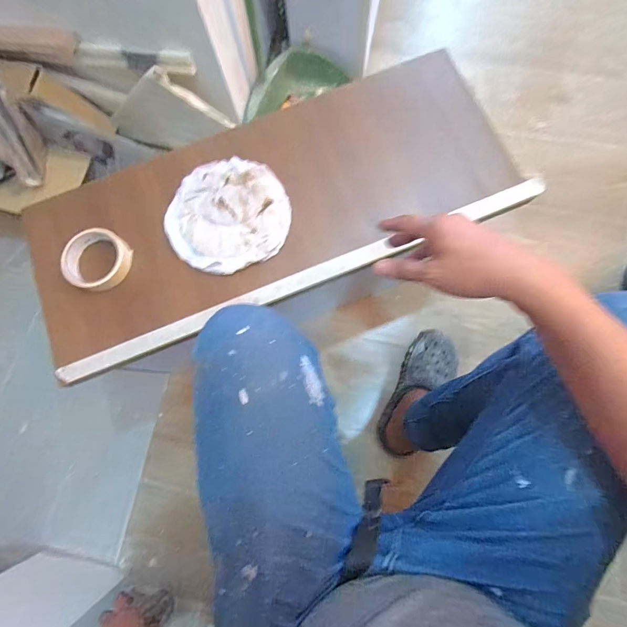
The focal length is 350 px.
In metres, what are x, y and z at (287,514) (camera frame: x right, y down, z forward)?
(-0.025, 0.193, 0.333)

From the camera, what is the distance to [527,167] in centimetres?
83.7

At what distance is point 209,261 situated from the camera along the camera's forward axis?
0.510m

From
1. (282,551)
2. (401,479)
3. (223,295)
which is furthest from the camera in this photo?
(401,479)

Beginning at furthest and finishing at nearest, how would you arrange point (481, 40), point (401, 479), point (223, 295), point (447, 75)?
point (481, 40) > point (401, 479) > point (447, 75) > point (223, 295)

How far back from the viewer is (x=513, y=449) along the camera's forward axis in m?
0.370

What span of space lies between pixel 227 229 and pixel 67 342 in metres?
0.286

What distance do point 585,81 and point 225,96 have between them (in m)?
0.889

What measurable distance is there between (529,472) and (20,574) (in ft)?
2.879

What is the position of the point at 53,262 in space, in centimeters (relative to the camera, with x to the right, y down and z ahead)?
(-40.1, -7.9, 53.3)

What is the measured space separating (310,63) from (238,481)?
0.953 metres

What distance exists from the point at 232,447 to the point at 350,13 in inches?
43.49

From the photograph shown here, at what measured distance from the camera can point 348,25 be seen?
93.4 centimetres

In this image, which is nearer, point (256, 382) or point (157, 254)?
point (256, 382)

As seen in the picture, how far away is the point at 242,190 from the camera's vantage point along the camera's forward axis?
0.526 meters

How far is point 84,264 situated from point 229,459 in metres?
0.387

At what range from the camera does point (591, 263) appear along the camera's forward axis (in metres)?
0.812

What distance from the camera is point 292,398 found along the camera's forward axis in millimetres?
349

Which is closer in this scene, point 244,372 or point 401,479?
point 244,372

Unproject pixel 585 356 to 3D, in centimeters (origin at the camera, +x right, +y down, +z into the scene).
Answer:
(21.0, 3.3, 26.7)

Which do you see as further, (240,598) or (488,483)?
(488,483)

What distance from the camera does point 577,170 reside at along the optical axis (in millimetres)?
837

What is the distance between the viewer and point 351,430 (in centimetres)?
76.5
